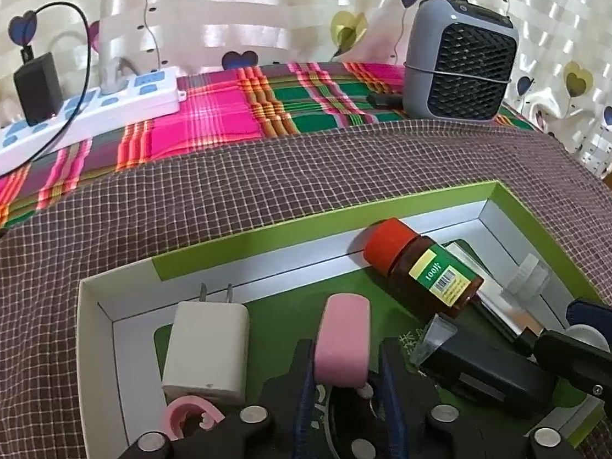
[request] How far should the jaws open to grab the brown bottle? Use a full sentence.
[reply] The span of the brown bottle from edge to edge is 2.9 cm.
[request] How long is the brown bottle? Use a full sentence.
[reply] The longest measurement of the brown bottle is around 5.6 cm.
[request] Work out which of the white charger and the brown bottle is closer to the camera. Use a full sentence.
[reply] Between the white charger and the brown bottle, the one that comes first in depth is the white charger.
